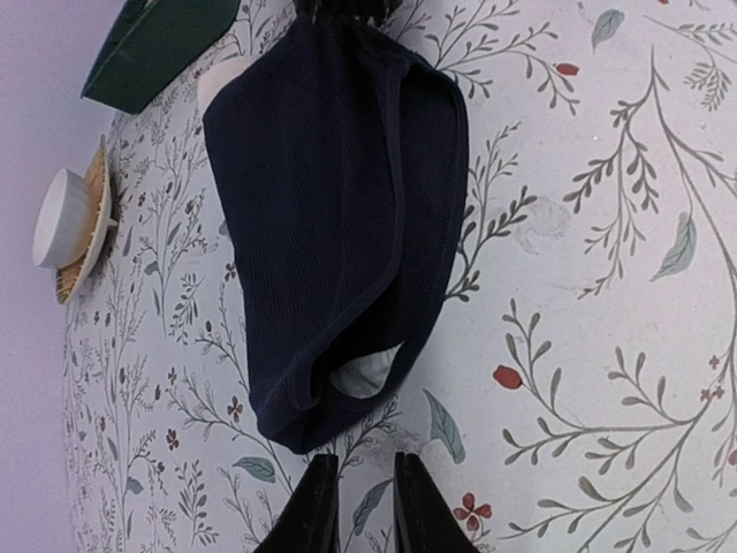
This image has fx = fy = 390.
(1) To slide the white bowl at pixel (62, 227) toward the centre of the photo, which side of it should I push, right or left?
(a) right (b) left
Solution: b
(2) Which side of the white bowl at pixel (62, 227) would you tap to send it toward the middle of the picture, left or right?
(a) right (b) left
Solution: b
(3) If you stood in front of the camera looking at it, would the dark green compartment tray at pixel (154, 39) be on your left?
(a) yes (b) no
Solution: b
